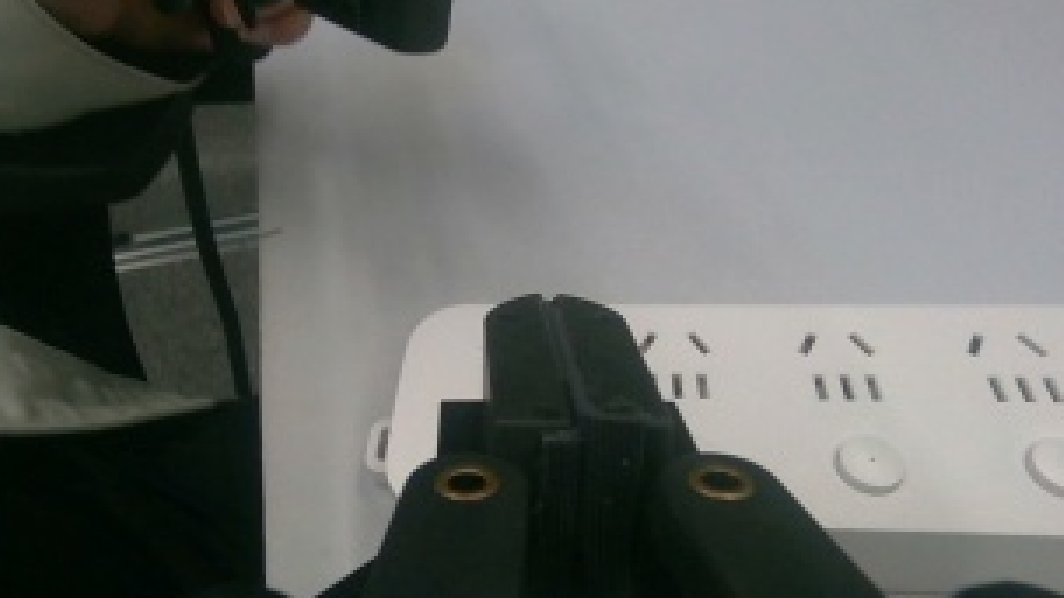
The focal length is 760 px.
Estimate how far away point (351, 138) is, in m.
0.340
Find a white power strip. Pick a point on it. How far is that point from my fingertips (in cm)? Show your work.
Where the fingertips would meet: pixel (528, 355), depth: about 11.2 cm
White power strip: pixel (981, 438), depth: about 18.0 cm
Forward = object depth - fingertip depth = 18.0 - 11.2 = 6.8 cm
Right of the fingertips: about 11.3 cm
Down from the fingertips: about 2.4 cm
Distance = sqrt(forward^2 + right^2 + down^2) = sqrt(6.8^2 + 11.3^2 + 2.4^2) = 13.4 cm
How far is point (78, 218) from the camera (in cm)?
37.2
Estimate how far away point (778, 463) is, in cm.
18.1
